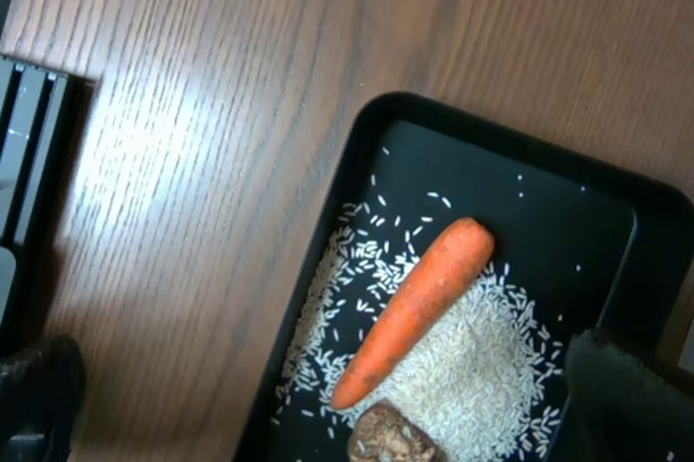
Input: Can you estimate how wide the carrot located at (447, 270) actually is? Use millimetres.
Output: That'd be about 26 millimetres.
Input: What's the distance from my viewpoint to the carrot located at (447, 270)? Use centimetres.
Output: It's 28 centimetres away.
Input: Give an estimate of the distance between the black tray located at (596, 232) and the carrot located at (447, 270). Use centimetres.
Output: approx 10 centimetres
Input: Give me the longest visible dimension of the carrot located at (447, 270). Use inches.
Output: Probably 5 inches.
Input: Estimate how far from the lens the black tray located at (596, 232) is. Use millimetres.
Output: About 298 millimetres.
